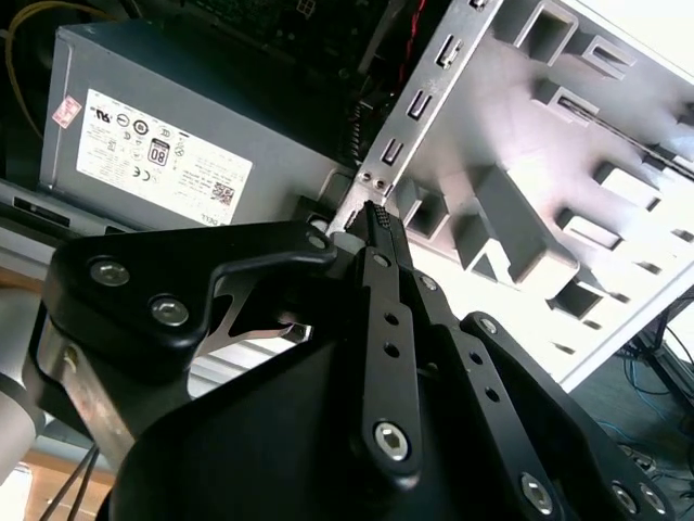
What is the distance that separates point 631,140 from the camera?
332 mm

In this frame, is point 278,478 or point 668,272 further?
point 668,272

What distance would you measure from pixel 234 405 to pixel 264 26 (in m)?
0.30

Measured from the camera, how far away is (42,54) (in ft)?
1.03

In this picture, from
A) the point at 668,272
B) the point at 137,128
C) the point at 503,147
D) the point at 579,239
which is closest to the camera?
the point at 137,128

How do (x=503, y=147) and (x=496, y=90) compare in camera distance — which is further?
(x=503, y=147)

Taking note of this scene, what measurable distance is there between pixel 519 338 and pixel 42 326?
0.46m

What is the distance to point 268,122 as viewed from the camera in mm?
200

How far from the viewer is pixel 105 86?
0.612 ft

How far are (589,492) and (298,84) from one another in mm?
281

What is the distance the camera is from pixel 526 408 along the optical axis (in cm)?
10.0

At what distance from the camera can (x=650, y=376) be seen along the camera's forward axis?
1.55 meters

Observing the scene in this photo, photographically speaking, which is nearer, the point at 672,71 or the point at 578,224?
the point at 672,71

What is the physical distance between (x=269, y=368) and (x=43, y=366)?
45mm

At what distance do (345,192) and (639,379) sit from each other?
1804mm

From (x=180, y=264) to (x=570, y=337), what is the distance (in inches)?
18.39

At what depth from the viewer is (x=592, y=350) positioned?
1.528 feet

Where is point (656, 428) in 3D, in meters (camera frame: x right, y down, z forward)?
(1.256, 0.691, 1.716)

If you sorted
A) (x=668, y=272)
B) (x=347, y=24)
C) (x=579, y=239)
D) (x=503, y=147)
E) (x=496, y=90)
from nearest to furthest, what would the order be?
(x=347, y=24) < (x=496, y=90) < (x=503, y=147) < (x=579, y=239) < (x=668, y=272)

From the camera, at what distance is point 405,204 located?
1.159ft

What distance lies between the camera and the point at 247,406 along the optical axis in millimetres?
68

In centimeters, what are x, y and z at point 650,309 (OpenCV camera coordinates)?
(31.1, 5.4, 43.4)

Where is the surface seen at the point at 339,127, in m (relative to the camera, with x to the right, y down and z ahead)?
(-0.003, -0.075, 0.248)
